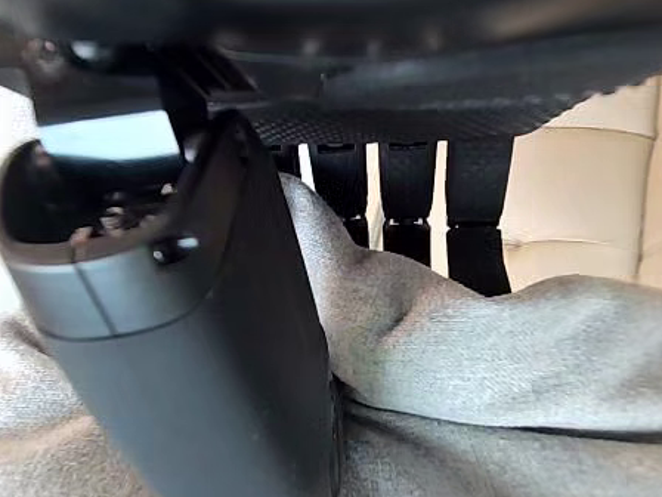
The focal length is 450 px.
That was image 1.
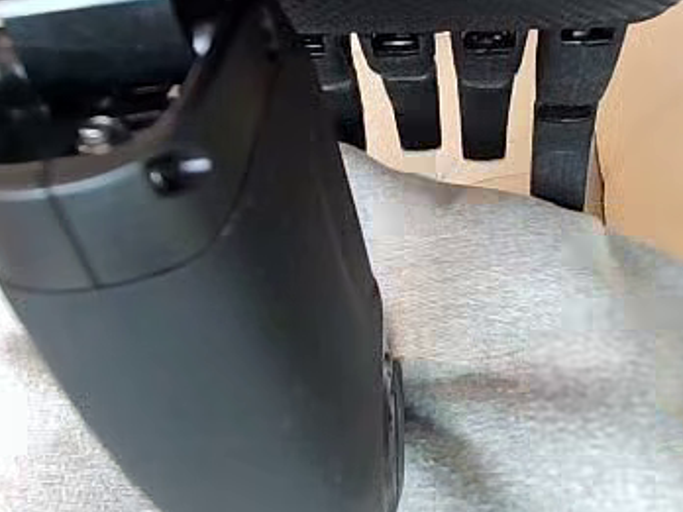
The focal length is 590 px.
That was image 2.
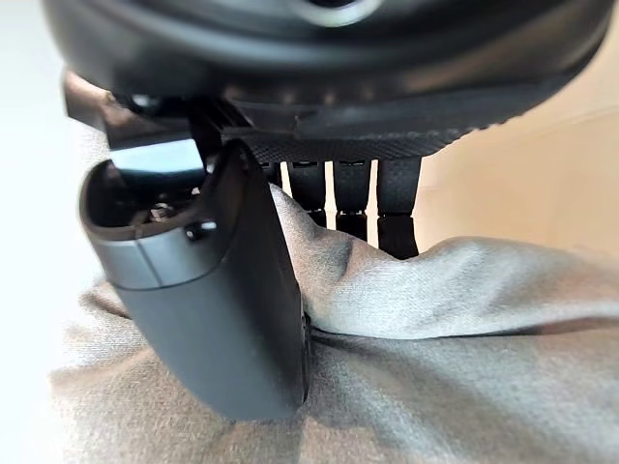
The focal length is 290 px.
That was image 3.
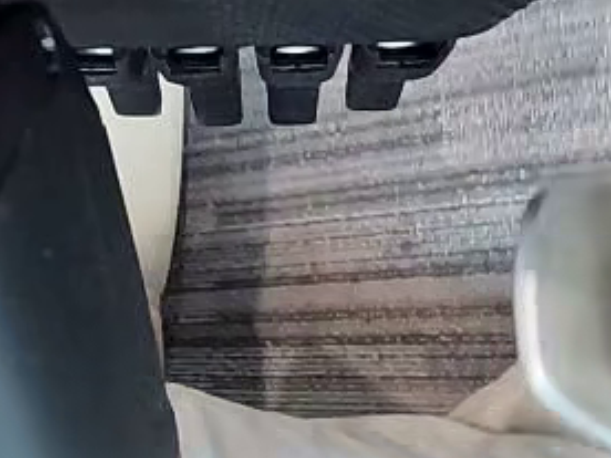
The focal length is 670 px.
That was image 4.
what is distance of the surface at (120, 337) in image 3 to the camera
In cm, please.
10.7
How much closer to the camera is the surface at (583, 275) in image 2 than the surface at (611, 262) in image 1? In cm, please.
49.9
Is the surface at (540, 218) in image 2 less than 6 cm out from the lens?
No
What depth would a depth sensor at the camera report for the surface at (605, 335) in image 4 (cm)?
7.5
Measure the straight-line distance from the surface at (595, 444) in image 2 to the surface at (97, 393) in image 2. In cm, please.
6.7
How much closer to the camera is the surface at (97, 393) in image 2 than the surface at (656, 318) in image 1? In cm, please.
2.1
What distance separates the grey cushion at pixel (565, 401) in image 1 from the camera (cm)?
8.1
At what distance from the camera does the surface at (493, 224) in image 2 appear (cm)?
11.0
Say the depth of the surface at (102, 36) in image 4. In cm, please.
7.7
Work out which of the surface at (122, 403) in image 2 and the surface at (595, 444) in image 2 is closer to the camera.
surface at (122, 403) in image 2
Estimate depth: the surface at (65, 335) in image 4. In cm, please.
6.0
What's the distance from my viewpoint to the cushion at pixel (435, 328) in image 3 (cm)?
9.4
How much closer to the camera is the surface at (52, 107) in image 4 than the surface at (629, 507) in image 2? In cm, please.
2.5
